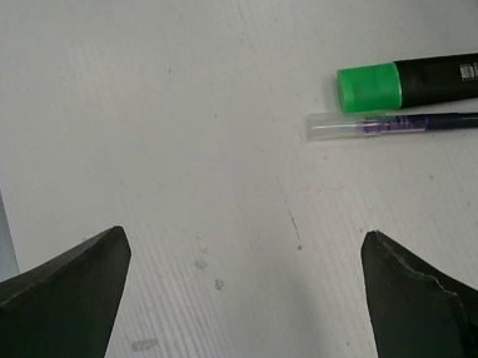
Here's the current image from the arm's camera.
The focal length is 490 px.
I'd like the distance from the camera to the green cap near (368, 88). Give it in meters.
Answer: approximately 0.269 meters
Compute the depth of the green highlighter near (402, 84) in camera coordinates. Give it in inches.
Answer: approximately 10.6 inches
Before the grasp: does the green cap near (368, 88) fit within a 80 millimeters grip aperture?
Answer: yes
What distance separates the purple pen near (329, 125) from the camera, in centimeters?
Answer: approximately 27.3 centimeters
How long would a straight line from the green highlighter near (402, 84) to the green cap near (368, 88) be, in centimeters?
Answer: approximately 1.9 centimeters
